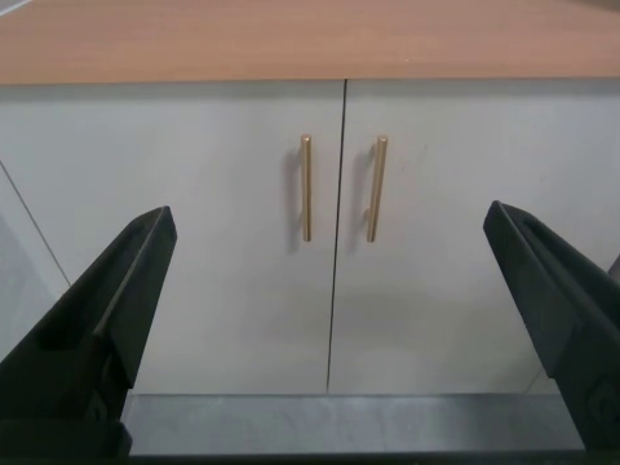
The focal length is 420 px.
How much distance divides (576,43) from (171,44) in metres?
0.457

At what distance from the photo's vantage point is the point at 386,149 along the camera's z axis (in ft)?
1.512

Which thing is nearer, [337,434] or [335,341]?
[335,341]

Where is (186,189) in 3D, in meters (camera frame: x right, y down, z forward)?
(-0.148, -0.051, 0.491)

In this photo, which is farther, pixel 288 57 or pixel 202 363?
pixel 202 363

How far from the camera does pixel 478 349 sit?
2.439 feet

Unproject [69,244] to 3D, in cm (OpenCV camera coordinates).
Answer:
(-32.8, 1.7, 54.8)

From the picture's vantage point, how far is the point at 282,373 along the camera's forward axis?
0.788 m

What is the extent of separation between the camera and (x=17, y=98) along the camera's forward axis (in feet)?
1.352

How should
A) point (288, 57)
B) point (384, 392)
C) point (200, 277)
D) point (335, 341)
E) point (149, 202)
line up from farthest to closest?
point (384, 392)
point (335, 341)
point (200, 277)
point (149, 202)
point (288, 57)

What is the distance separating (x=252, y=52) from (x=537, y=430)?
95.5 centimetres

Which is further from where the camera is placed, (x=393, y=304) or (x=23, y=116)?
(x=393, y=304)

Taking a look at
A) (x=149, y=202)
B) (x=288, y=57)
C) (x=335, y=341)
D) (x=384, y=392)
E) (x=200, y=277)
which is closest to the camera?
(x=288, y=57)

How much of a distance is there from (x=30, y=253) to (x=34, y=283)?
49 millimetres

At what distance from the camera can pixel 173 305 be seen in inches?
25.10

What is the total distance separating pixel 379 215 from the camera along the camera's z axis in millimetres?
526

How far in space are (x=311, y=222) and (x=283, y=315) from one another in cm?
20.2

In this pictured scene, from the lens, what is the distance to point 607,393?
2.99 inches

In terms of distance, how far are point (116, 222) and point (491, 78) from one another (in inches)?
18.20

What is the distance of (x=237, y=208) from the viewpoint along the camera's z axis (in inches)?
20.23

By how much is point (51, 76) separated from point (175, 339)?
0.455m

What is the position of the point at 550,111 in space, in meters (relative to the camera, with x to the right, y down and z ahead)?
(0.251, -0.126, 0.434)

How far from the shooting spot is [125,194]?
1.625ft
